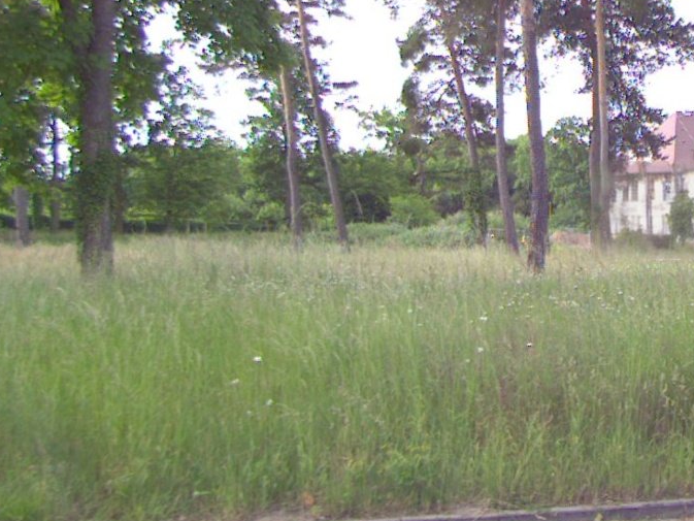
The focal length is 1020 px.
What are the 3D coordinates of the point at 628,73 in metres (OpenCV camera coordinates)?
(16.01, -10.28, 56.04)

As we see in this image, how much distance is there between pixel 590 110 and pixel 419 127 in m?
14.2

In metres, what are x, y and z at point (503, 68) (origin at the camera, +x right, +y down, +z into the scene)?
(8.60, -10.15, 55.27)

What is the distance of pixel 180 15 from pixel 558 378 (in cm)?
1469

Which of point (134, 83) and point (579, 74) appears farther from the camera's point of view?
point (579, 74)

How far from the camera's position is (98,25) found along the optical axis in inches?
741

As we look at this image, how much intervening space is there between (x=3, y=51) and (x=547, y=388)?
13.7 metres

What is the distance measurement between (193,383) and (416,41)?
168ft

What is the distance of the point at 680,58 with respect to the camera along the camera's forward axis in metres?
53.3

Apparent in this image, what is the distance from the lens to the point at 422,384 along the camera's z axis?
254 inches

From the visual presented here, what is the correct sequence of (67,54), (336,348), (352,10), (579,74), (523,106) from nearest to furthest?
(336,348) → (67,54) → (523,106) → (579,74) → (352,10)

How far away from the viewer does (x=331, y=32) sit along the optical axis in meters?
58.1

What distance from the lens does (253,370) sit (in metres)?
6.54

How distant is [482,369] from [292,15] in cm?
5246

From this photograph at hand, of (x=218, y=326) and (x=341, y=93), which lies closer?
(x=218, y=326)

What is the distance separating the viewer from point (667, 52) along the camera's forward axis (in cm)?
5392

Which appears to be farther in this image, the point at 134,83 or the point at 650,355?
the point at 134,83

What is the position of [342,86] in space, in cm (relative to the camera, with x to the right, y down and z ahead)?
(-8, -920, 5683)

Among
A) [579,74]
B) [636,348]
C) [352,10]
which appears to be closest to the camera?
[636,348]

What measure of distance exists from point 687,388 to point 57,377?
3674 millimetres

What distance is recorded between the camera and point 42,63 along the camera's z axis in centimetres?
1956

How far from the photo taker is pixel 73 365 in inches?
286

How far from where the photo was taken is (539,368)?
20.1 feet
